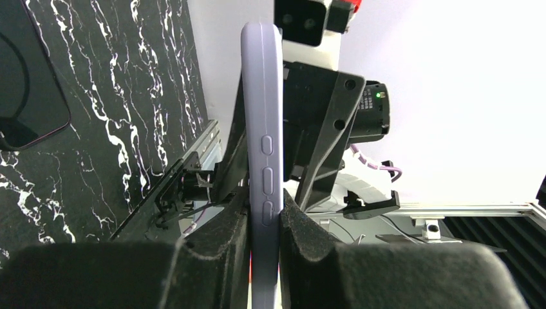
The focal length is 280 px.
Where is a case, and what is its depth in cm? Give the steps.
Position in the image: (263, 129)
Edge pixels: (249, 166), (283, 165)
Span in the image = √((283 - 249)² + (166 - 165)²) = 34 px
Physical span ≈ 1.2 cm
Distance = focal length × physical span / span in the image = 280 × 1.2 / 34 = 9.9 cm
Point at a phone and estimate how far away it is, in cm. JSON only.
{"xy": [29, 77], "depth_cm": 23.8}
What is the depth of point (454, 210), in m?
0.848
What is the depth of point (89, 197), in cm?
31.7
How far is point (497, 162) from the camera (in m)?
0.798
